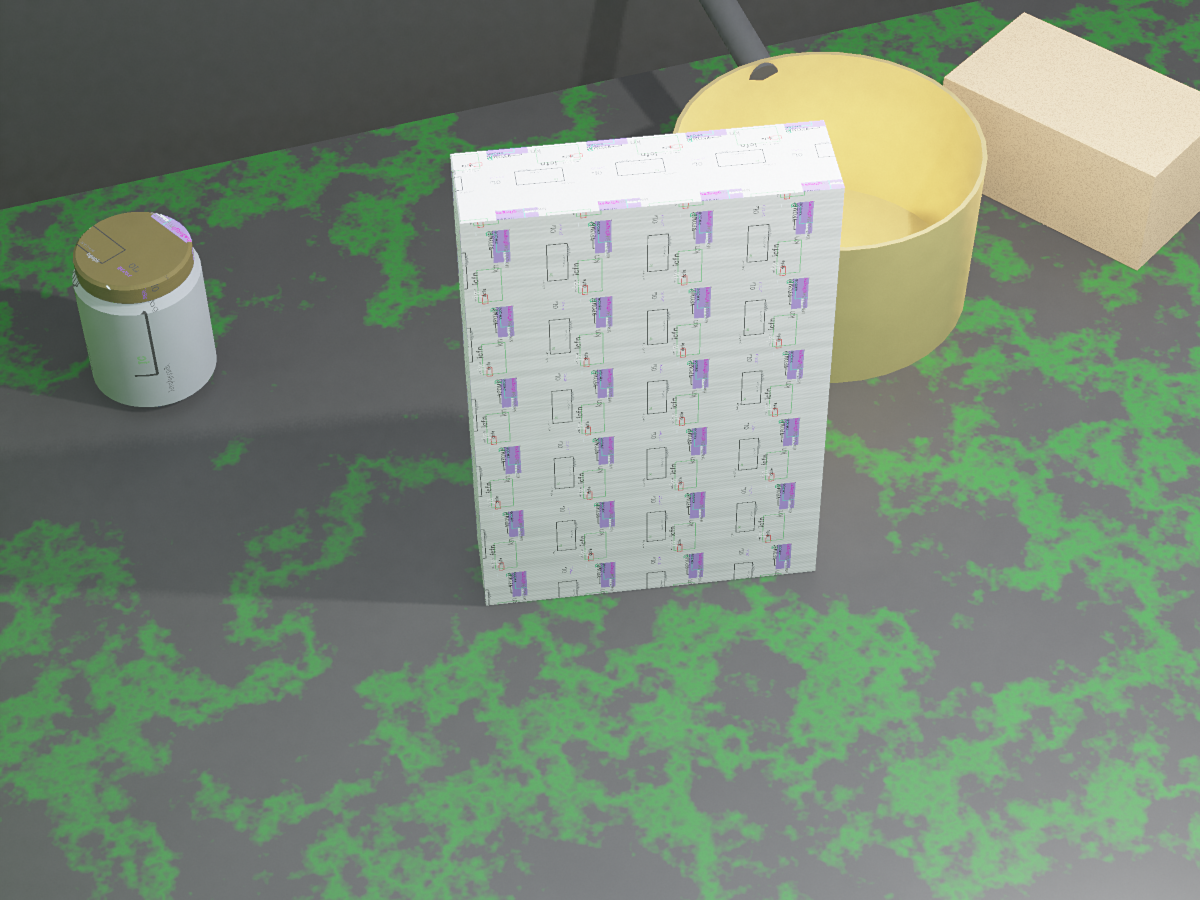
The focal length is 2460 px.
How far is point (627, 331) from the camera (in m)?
1.30
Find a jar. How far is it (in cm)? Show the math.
Position in the image: (143, 309)
Opposite edges: (126, 213), (159, 405)
Apparent size = √((159 − 126)² + (405 − 213)²) = 195 px
True size ≈ 12.2 cm
Distance from the camera = focal length × true size / apparent size = 2460 × 12.2 / 195 = 153.9 cm
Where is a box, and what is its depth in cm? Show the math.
Position in the image: (648, 356)
Opposite edges: (466, 379), (831, 347)
Apparent size = √((831 − 466)² + (379 − 347)²) = 366 px
True size ≈ 19.8 cm
Distance from the camera = focal length × true size / apparent size = 2460 × 19.8 / 366 = 133.1 cm
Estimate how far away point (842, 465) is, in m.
1.52
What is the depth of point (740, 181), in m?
1.26
